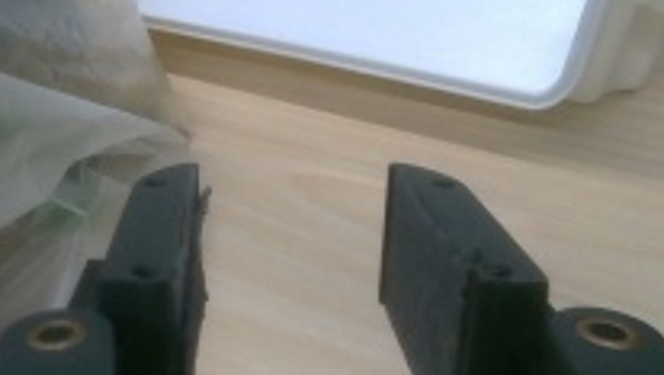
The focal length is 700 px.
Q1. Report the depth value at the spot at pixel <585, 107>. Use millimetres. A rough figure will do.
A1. About 298 mm

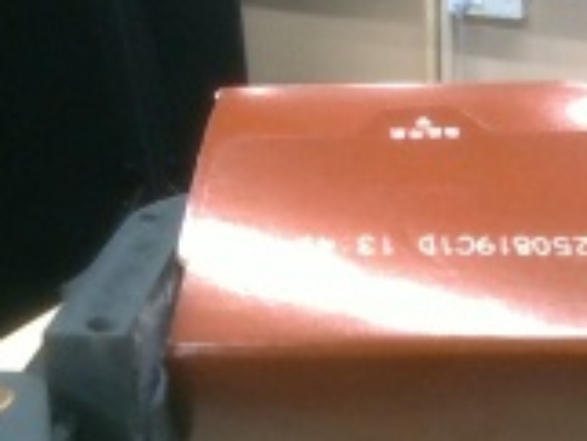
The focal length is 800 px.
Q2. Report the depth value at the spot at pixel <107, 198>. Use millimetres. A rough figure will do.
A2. About 1703 mm

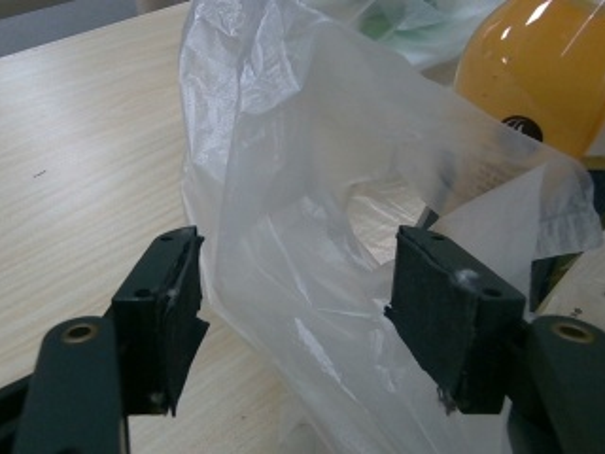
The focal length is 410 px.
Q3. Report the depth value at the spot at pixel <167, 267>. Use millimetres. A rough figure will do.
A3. About 80 mm

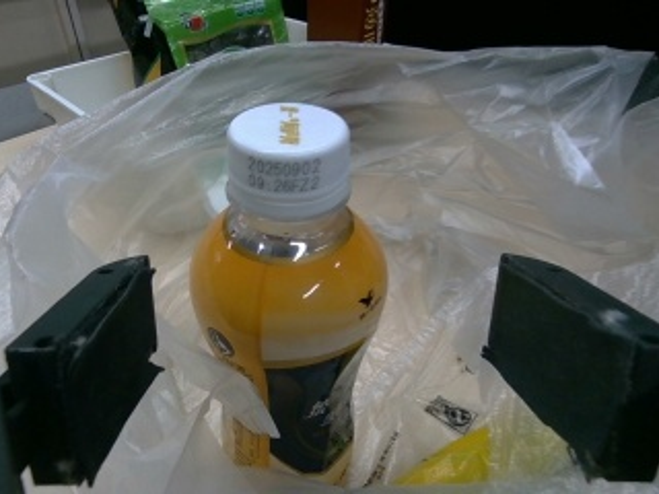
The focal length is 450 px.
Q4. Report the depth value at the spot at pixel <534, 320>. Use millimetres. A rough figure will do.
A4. About 87 mm

